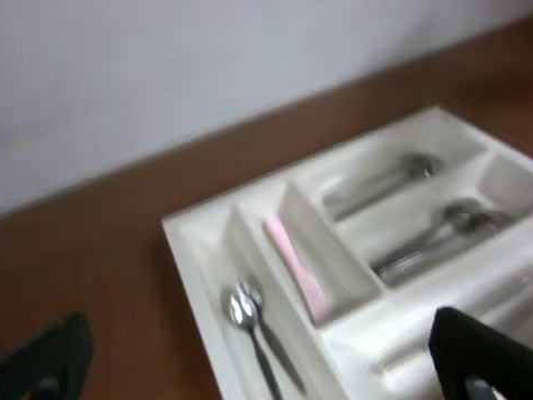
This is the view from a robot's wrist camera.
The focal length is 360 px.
find the forward offset of the metal spoon seen at (243, 316) from the fingertips along the gripper's axis
No need to be exact.
9 inches

Compared with the jaws, is the metal spoon seen at (243, 316) on the left or the right?
left

